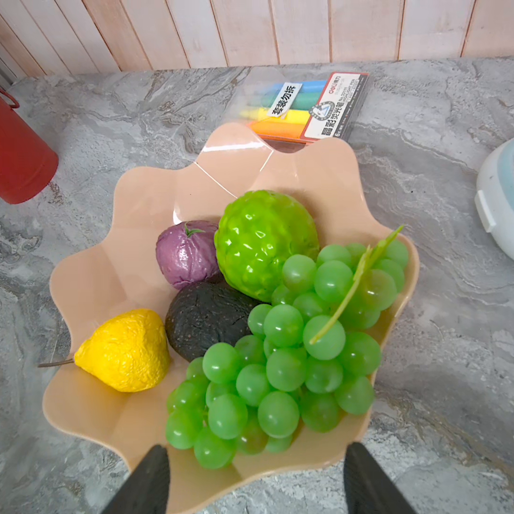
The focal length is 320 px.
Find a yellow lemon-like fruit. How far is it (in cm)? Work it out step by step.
Location: (125, 355)
Edges: (102, 324), (160, 381)
Apparent size = sqrt((160 - 102)^2 + (381 - 324)^2) = 81 px
Physical size: about 5.1 cm
Distance = focal length * physical size / apparent size = 320 * 5.1 / 81 = 20.1 cm
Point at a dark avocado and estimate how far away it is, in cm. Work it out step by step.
Location: (207, 315)
Edges: (166, 331), (254, 299)
Apparent size = sqrt((254 - 166)^2 + (331 - 299)^2) = 94 px
Physical size: about 6.2 cm
Distance = focal length * physical size / apparent size = 320 * 6.2 / 94 = 21.1 cm
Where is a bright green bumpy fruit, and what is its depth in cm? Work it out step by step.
Location: (267, 230)
Edges: (224, 276), (300, 203)
Apparent size = sqrt((300 - 224)^2 + (276 - 203)^2) = 105 px
Physical size: about 6.9 cm
Distance = focal length * physical size / apparent size = 320 * 6.9 / 105 = 21.0 cm
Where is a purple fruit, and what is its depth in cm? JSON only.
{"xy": [185, 246], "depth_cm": 23.4}
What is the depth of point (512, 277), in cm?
22.0
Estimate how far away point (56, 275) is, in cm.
24.5
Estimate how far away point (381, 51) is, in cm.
37.0
